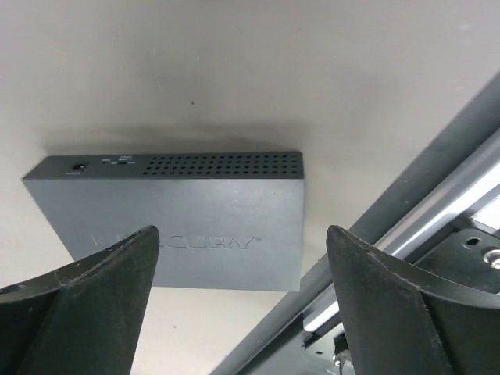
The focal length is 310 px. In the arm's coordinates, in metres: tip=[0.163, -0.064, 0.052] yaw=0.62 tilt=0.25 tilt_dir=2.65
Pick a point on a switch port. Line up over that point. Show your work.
Switch port: at (76, 166)
Where the gripper would land: (247, 201)
Error right in the picture ~ -0.103 m
Error up in the picture ~ 0.009 m
Picture right, in the arm's axes = (cos(yaw), sin(yaw)) = (cos(0.62), sin(0.62)) = (0.814, 0.581)
Picture up, in the arm's axes = (-sin(yaw), cos(yaw)) = (-0.581, 0.814)
Move = error right * picture right + error up * picture up = -0.103 * (0.814, 0.581) + 0.009 * (-0.581, 0.814) = (-0.089, -0.053) m
Target = tip + move = (0.163, -0.064) + (-0.089, -0.053) = (0.074, -0.117) m
Distance to move = sqrt((-0.089)**2 + (-0.053)**2) = 0.104 m
Lined up already (within 0.02 m)? 0.104 >= 0.02, so no
